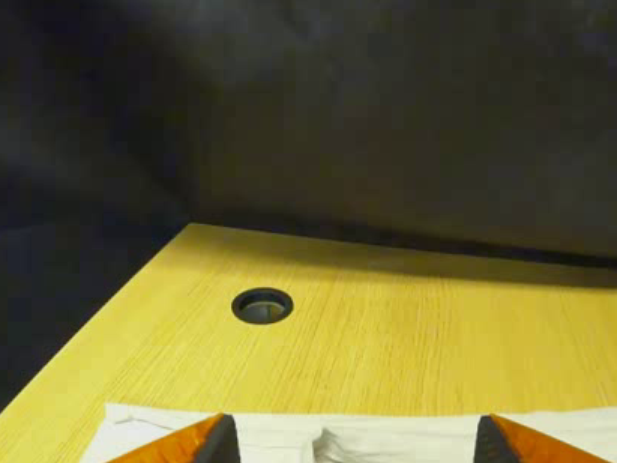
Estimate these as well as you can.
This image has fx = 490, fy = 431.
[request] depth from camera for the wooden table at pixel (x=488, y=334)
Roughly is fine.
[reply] Looks like 365 mm.
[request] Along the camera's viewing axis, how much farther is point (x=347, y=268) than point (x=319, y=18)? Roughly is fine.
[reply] The gap is 161 mm.
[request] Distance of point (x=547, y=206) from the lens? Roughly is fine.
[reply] Point (x=547, y=206) sits about 372 mm away.
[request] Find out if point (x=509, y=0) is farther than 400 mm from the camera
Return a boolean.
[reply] false
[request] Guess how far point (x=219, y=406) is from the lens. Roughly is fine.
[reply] Close to 307 mm.
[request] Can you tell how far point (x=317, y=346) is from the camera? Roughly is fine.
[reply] That's 363 mm.
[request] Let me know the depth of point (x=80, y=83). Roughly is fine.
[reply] 387 mm from the camera.
